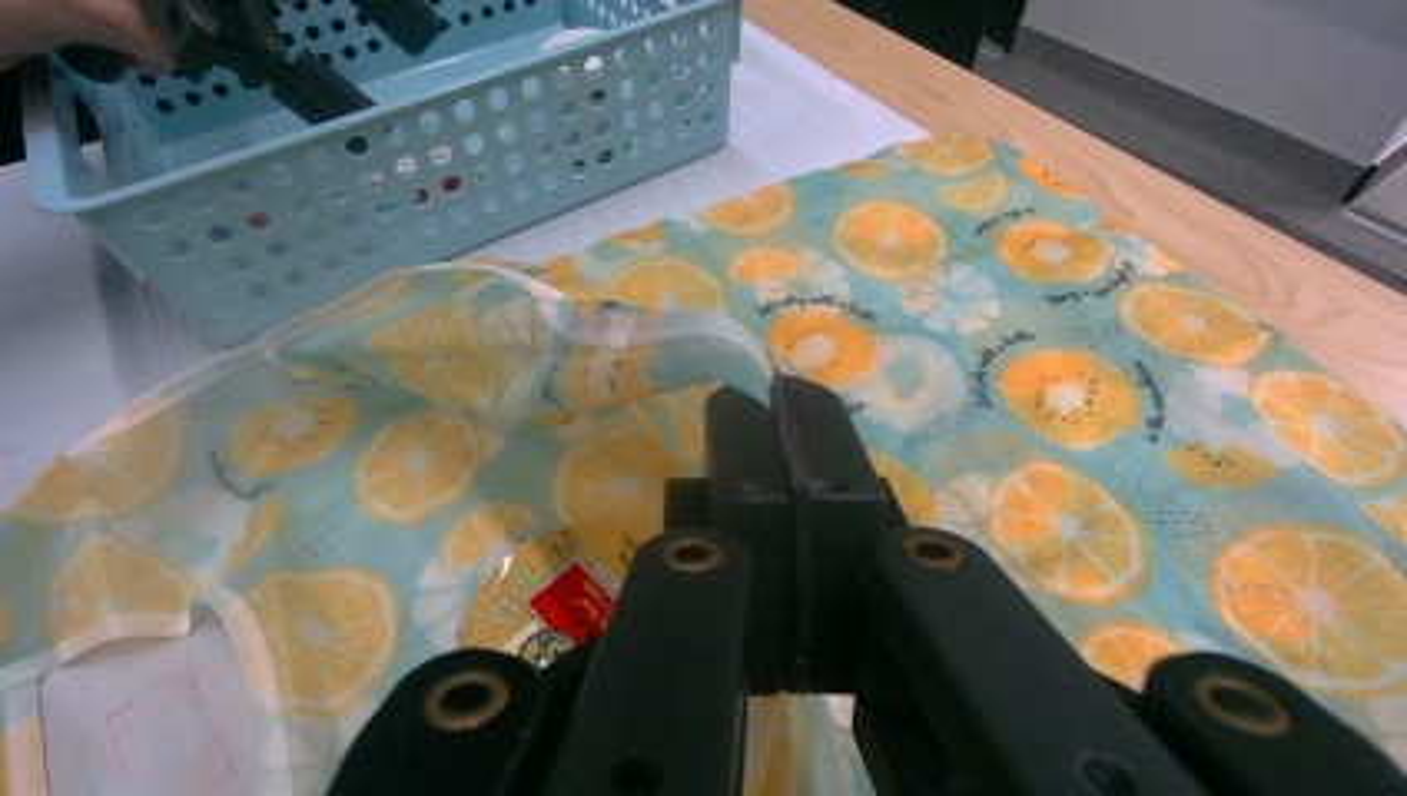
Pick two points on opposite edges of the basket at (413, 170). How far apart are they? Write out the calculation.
Actual size ~ 27.0 cm
Edges: (84, 219), (738, 46)
Apparent size = sqrt((738 - 84)**2 + (219 - 46)**2) = 676 px
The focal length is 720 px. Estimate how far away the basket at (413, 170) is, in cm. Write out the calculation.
Depth = focal length * actual size / apparent size = 720 * 27.0 / 676 = 28.8 cm
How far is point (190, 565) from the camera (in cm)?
24.6
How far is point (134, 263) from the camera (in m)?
0.263
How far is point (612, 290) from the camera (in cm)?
31.2
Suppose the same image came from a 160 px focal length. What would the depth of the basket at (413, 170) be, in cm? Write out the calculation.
Depth = focal length * actual size / apparent size = 160 * 27.0 / 676 = 6.4 cm
